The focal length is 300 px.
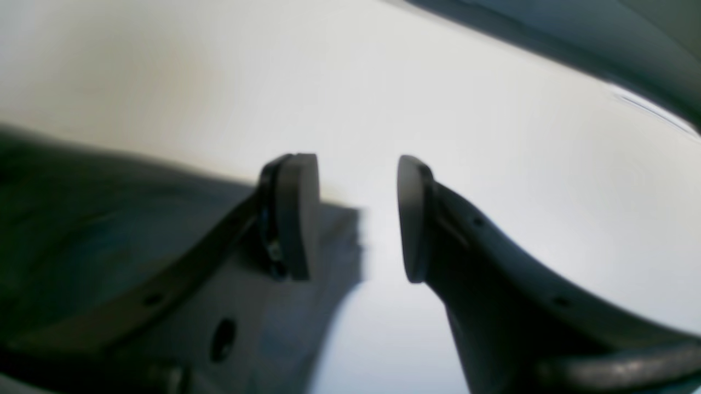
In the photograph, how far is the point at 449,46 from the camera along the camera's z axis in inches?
19.09

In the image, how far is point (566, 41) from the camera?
541 mm

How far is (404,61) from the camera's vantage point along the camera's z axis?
0.443 meters

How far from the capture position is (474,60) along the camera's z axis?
0.480m

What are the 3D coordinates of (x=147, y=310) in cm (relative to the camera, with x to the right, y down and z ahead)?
(-3.7, 2.0, 5.4)

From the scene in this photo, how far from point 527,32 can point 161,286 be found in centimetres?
68.4

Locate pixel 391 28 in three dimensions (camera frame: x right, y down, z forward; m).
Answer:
(0.064, -0.269, 0.475)

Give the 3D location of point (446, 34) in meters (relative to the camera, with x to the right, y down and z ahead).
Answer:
(0.158, -0.271, 0.498)

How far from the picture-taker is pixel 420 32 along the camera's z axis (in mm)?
489

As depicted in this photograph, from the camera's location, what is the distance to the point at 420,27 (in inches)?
19.52

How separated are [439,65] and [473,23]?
0.160m

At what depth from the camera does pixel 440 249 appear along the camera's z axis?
82mm

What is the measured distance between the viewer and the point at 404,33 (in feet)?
1.565

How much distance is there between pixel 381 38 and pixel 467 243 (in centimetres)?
46.1

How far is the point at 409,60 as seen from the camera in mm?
447
